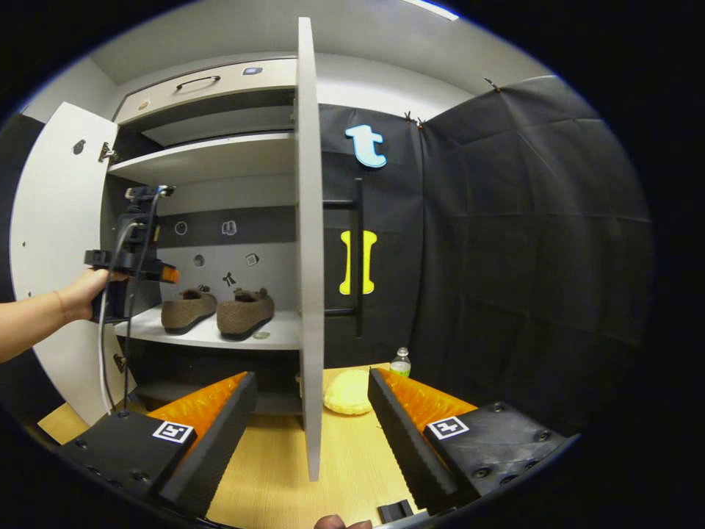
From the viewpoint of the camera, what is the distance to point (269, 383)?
1.708 ft

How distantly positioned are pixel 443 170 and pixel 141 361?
1500 millimetres

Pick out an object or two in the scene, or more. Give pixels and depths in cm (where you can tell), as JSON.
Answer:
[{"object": "small bottle", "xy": [399, 362], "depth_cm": 66.7}, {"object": "handle", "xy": [199, 81]}, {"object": "wooden floor", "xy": [276, 455]}]

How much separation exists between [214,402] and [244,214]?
658mm

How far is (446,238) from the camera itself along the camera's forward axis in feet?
3.532

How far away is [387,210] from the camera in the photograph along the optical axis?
1.129 meters

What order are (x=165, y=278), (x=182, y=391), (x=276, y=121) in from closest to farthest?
1. (x=165, y=278)
2. (x=182, y=391)
3. (x=276, y=121)

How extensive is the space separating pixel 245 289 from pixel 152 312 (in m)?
0.315

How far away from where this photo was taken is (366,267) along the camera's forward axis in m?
1.125

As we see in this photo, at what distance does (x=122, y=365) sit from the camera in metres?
0.307

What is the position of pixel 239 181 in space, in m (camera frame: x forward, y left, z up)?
(0.618, 0.335, 0.296)

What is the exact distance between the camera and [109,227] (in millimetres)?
321

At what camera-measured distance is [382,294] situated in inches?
46.13

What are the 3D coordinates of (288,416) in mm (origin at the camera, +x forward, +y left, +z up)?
(517, 155, -491)

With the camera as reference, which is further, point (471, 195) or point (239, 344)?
point (471, 195)

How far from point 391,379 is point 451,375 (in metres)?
1.135

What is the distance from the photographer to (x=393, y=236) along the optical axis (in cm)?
115.4

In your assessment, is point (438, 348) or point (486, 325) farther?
point (438, 348)
